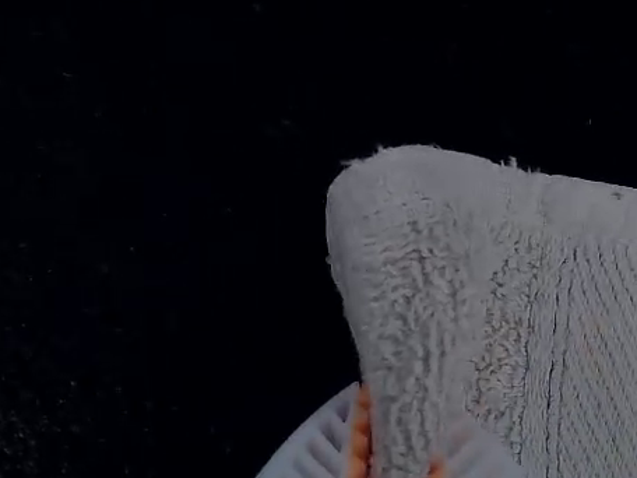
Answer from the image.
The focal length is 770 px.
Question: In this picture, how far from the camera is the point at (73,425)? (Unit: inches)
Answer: Its depth is about 4.2 in.

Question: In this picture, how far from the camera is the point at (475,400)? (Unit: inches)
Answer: Its depth is about 4.7 in.

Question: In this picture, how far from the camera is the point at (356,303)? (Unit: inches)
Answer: Its depth is about 4.7 in.

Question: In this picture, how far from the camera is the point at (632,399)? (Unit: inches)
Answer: Its depth is about 4.7 in.

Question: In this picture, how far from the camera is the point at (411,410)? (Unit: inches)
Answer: Its depth is about 4.6 in.

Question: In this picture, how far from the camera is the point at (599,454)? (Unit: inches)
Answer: Its depth is about 4.7 in.

